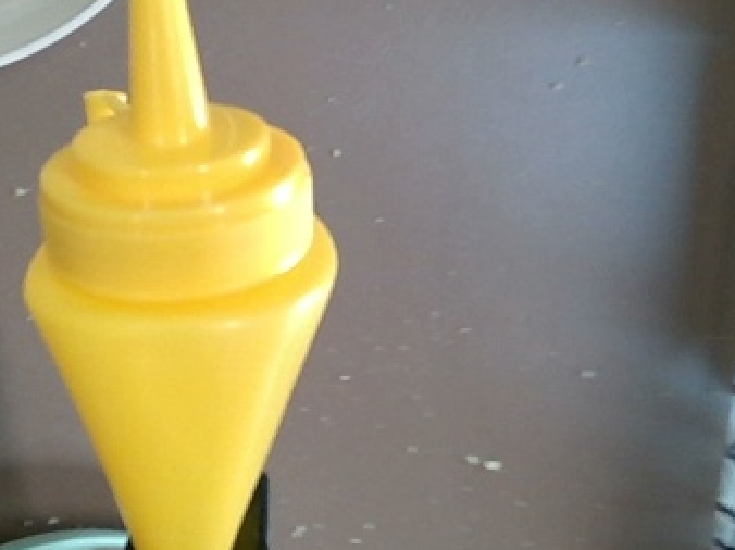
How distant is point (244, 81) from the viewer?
0.32 metres

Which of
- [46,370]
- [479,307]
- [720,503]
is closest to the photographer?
[46,370]

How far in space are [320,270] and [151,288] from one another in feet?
0.07

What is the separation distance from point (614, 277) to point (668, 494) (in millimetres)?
201

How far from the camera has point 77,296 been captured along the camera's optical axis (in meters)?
0.10

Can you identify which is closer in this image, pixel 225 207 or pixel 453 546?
pixel 225 207

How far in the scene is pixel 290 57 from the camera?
12.72 inches

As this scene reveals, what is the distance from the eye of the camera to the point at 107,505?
0.34m

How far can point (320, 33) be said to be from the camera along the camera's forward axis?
12.87 inches

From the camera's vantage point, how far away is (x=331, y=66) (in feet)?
1.10

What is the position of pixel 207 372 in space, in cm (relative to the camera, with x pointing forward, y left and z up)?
(10.4, 2.0, -1.2)

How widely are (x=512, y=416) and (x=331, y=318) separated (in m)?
0.15

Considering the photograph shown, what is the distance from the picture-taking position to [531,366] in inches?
18.69

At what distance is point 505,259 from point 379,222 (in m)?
0.09

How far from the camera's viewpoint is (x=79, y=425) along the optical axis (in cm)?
32.5

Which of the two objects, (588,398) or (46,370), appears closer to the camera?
(46,370)

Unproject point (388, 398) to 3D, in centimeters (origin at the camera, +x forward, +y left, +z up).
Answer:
(42.1, -0.9, -6.0)

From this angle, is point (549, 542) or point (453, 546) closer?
point (453, 546)

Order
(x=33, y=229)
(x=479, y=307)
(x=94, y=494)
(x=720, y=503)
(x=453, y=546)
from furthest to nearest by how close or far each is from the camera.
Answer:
1. (x=720, y=503)
2. (x=453, y=546)
3. (x=479, y=307)
4. (x=94, y=494)
5. (x=33, y=229)

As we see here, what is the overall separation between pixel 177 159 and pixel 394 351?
1.035ft

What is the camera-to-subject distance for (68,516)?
1.102 feet

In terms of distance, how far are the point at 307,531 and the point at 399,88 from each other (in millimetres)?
219

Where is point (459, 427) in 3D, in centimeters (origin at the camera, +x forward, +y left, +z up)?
(45.8, -4.7, -7.9)
